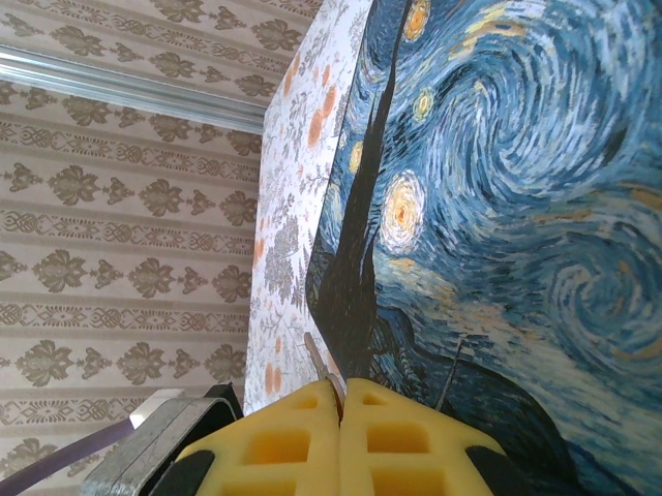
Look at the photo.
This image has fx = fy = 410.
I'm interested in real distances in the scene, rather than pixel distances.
Pixel [207, 386] and pixel [117, 255] are 27.0 cm apart.
As far as I can tell, pixel [117, 255] is 67.4 cm from the camera.
The distance from the camera to pixel [42, 271] is 62.9 cm.
Pixel [458, 453] lies at a distance from pixel [136, 164] of about 76.2 cm.
Measured in 3D, the distance from pixel [42, 271] to pixel [218, 225] is 28.3 cm.
From the lens, pixel [218, 225] is about 74.4 cm away.
